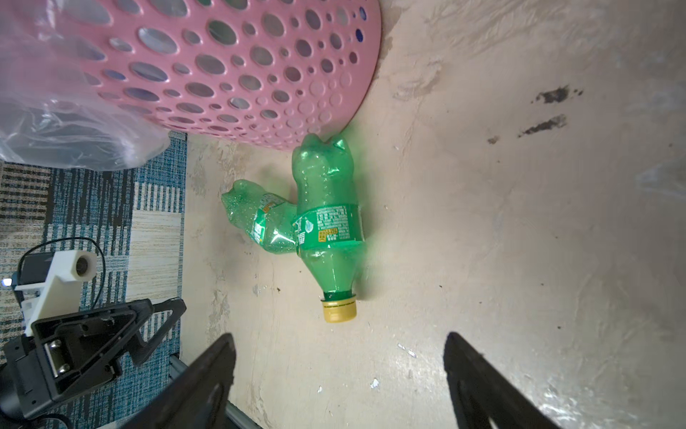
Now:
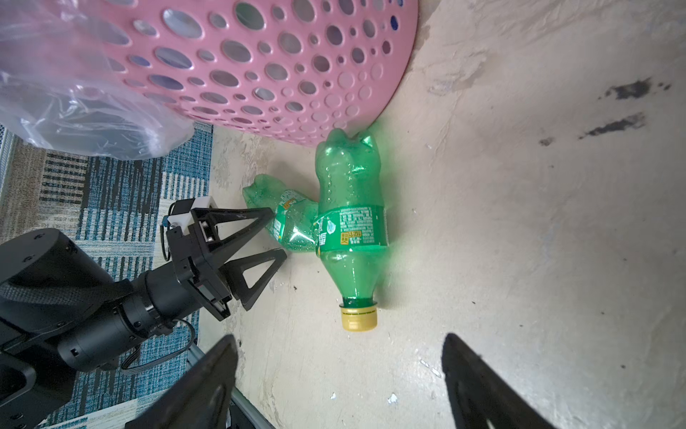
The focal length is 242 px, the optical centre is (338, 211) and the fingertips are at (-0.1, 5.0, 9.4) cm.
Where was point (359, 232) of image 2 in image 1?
[335, 230]
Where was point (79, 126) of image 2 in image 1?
[53, 139]
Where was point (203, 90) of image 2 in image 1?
[179, 101]
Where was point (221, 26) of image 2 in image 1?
[195, 42]
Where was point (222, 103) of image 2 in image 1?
[198, 113]
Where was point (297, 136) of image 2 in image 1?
[273, 141]
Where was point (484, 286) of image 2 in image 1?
[448, 271]
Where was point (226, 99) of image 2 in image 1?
[202, 108]
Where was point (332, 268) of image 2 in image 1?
[312, 265]
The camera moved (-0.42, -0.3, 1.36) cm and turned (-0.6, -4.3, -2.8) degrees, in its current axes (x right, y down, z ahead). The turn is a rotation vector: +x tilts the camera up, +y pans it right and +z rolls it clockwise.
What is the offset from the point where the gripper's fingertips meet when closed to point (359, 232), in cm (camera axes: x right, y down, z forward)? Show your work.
Match in image 1: (335, 230)
Lens distortion: small
Without the rotation = (335, 230) rotated by (0.6, 4.3, 2.8) degrees = (352, 228)
Disparity in x = 352 - 359 = -7 px, too small to triangulate
Depth by eye ≈ 18.9 cm
Right of the camera = (x - centre x) * depth / focal length = (359 - 338) * 18.9 / 242 = 1.6 cm
Down from the camera = (y - centre y) * depth / focal length = (232 - 211) * 18.9 / 242 = 1.6 cm
From the fingertips = (right, down, depth) - fingertips = (1.6, 1.6, 18.9) - (-0.1, 5.0, 9.4) = (1.7, -3.4, 9.5) cm
Between the fingers? no
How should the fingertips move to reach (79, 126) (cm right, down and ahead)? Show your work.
Match in image 1: (53, 139)
Lens distortion: small, but non-square pixels can throw off triangulation
Depth by eye ≈ 14.6 cm
Right of the camera ≈ -15.7 cm
Down from the camera ≈ -4.9 cm
From the fingertips = (right, down, depth) - fingertips = (-15.7, -4.9, 14.6) - (-0.1, 5.0, 9.4) = (-15.6, -9.9, 5.2) cm
Between the fingers? no
